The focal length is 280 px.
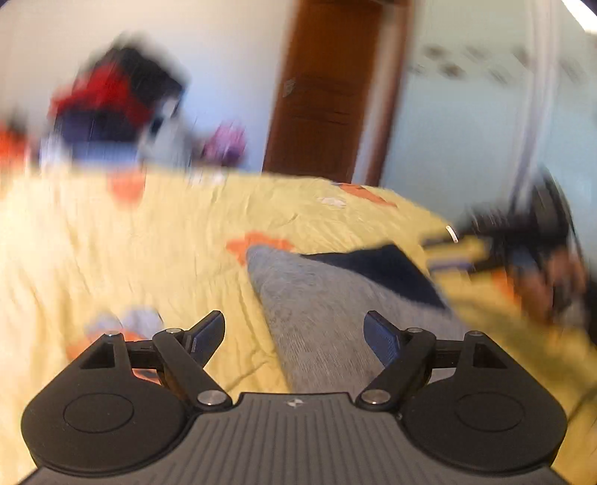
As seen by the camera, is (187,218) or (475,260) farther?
(187,218)

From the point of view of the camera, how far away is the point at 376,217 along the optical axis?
548mm

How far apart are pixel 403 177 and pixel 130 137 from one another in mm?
1494

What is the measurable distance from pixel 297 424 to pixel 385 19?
2953mm

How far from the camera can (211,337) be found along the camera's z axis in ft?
0.375

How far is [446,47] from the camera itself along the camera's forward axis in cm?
89.8

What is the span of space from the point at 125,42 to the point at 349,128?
1982mm

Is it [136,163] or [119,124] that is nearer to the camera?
[136,163]

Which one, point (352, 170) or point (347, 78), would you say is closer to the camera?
point (347, 78)

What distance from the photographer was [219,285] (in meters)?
0.278

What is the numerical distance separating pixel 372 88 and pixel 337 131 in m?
0.564

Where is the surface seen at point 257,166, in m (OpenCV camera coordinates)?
(-0.312, -0.695, 2.307)

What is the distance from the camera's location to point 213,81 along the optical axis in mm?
1828

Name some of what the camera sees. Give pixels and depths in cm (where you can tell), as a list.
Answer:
- grey sweater (321, 312)
- brown door (321, 93): 210.9 cm

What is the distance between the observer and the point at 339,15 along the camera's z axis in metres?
1.761

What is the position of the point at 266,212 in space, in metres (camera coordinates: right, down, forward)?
(-0.046, -0.060, 0.468)

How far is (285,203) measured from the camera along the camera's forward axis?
518 millimetres

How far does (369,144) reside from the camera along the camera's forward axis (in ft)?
8.010
